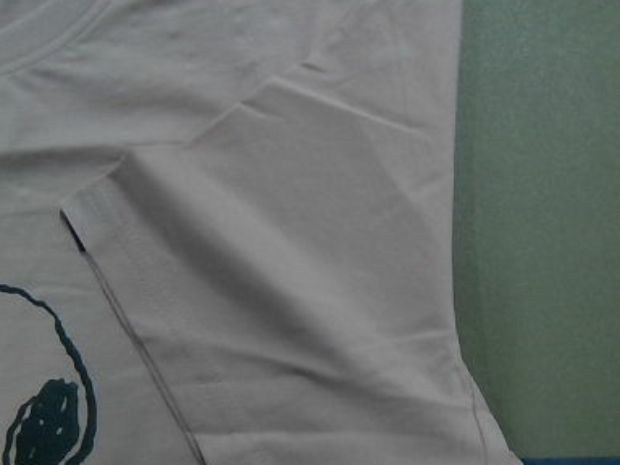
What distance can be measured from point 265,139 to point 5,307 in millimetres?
121

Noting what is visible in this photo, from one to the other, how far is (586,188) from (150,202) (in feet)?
0.556

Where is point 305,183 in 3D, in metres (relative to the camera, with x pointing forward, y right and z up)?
(0.295, -0.002, 0.019)

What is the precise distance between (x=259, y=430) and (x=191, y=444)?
0.086ft

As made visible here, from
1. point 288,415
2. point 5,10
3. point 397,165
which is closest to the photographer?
point 288,415

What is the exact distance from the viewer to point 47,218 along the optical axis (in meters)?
0.299

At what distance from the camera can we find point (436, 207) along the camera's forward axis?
0.289m

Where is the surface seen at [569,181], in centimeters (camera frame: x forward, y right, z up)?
(28.9, 10.0, 2.0)

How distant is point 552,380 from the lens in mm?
273

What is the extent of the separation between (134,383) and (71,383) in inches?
0.97

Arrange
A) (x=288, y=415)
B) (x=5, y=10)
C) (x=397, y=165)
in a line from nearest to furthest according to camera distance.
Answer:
(x=288, y=415) < (x=397, y=165) < (x=5, y=10)

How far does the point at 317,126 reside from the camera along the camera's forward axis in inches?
11.80

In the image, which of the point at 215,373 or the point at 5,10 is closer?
the point at 215,373

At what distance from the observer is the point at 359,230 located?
0.948ft

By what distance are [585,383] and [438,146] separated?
106 mm

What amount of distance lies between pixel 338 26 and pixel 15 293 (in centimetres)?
16.6

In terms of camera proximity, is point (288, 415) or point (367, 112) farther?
point (367, 112)

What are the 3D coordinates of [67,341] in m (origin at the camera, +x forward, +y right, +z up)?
(0.288, -0.094, -0.042)

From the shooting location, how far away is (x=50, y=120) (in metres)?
0.308

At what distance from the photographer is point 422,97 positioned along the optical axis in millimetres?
300

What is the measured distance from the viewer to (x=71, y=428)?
280mm

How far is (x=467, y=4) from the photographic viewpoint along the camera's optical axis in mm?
307
